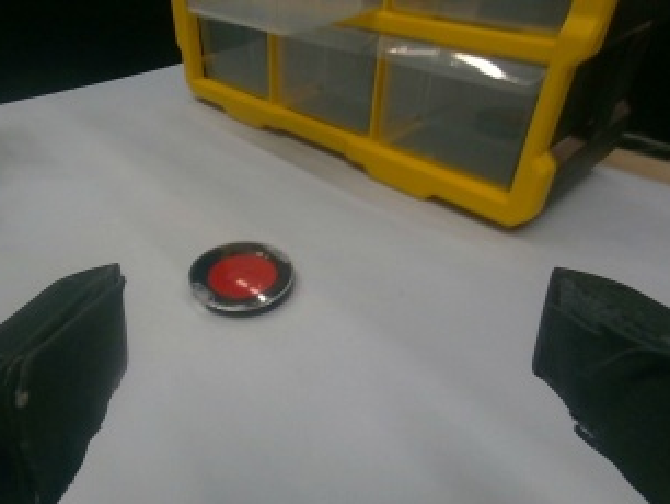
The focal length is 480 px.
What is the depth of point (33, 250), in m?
0.315
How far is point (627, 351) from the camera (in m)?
0.066
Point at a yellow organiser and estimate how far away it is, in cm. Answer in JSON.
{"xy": [458, 93], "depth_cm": 31.1}
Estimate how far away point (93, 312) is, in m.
0.077
